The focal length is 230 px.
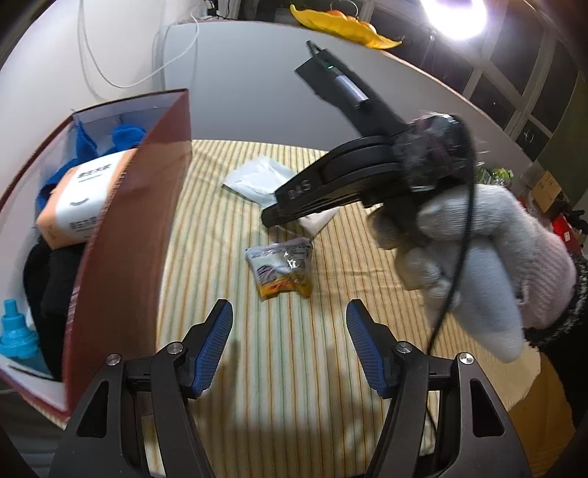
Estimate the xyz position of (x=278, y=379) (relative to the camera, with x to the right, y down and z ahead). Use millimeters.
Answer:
(-8, 99, 145)

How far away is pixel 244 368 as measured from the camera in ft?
0.478

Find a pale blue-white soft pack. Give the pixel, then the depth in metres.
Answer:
(257, 178), 0.251 metres

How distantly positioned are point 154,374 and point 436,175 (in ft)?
0.447

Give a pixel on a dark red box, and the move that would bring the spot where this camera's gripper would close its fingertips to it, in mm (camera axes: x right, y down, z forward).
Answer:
(124, 235), offset (-96, -40, -23)

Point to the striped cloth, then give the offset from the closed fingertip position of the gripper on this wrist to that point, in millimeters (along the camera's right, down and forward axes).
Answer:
(294,367), offset (4, 58, 22)

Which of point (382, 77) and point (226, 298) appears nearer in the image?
point (226, 298)

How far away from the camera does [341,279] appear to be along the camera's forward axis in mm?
205

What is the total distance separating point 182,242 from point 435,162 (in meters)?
0.206

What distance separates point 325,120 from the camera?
54.0cm

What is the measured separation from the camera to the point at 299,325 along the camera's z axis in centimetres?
17.3

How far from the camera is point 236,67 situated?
1.340ft

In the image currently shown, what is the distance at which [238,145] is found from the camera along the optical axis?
0.306 meters

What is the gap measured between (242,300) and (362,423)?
5.63 inches

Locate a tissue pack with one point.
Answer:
(83, 198)

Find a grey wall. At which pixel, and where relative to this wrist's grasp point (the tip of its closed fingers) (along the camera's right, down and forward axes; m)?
(257, 92), offset (-0.080, -0.413, 0.338)

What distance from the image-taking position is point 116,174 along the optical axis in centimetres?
13.5

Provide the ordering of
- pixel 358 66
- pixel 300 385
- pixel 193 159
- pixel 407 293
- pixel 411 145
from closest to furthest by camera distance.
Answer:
pixel 411 145
pixel 300 385
pixel 407 293
pixel 193 159
pixel 358 66

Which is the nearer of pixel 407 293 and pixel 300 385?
pixel 300 385

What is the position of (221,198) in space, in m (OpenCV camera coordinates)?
(-0.075, -0.051, 0.239)

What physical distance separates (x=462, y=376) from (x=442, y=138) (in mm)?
96

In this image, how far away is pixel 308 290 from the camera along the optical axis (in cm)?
18.8
